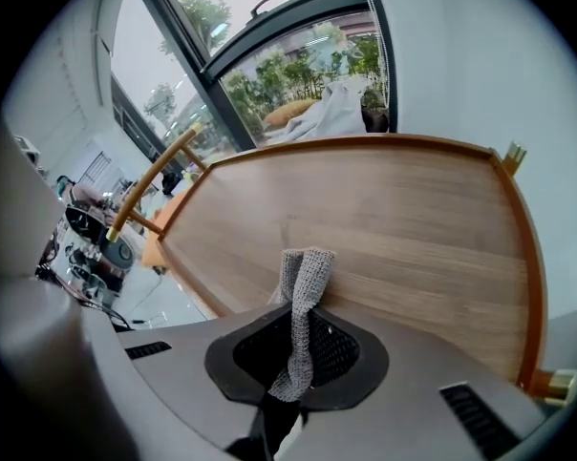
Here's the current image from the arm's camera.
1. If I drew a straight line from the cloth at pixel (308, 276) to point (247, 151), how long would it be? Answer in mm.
332mm
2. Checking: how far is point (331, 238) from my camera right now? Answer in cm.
13.2cm
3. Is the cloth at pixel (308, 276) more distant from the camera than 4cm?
yes
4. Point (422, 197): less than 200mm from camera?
yes
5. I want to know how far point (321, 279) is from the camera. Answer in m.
0.095m
